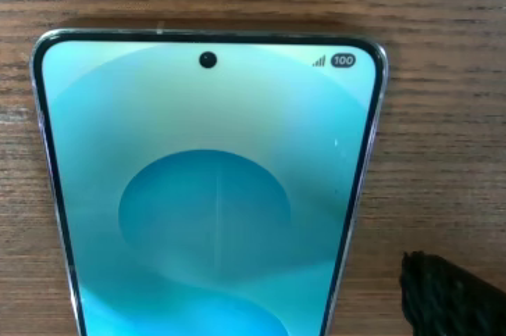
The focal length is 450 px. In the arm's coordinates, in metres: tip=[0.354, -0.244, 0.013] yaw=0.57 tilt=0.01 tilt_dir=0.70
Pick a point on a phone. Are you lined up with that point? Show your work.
Phone: pixel (209, 124)
Going straight down, the gripper lands at: (197, 230)
Offset right in the picture ≈ 0.003 m
Offset up in the picture ≈ 0.029 m
Picture right, in the arm's axes = (cos(yaw), sin(yaw)) = (cos(0.57), sin(0.57)) = (0.842, 0.540)
Picture up, in the arm's axes = (-sin(yaw), cos(yaw)) = (-0.540, 0.842)
Move = offset right × picture right + offset up × picture up = 0.003 × (0.842, 0.540) + 0.029 × (-0.540, 0.842) = (-0.013, 0.026) m
Target = tip + move = (0.354, -0.244) + (-0.013, 0.026) = (0.341, -0.218) m
Distance to move = √((-0.013)² + 0.026²) = 0.029 m
Lined up (within 0.02 m)? 0.029 ≥ 0.02, so no
